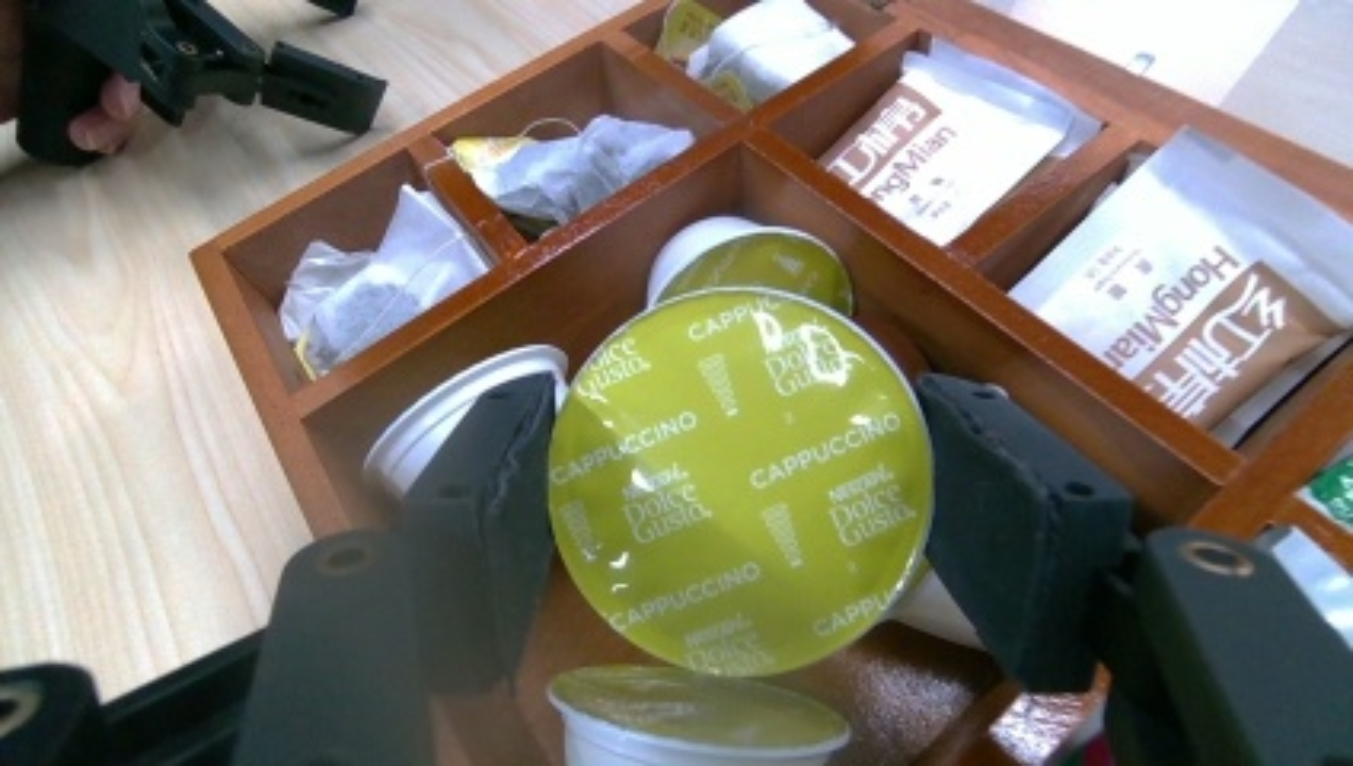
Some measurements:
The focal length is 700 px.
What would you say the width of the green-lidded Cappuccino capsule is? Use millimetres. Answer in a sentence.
Width-wise, the green-lidded Cappuccino capsule comes in at 48 millimeters.
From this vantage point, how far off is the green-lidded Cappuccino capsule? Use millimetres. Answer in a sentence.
Relative to the camera, the green-lidded Cappuccino capsule sits at a depth of 87 millimeters.
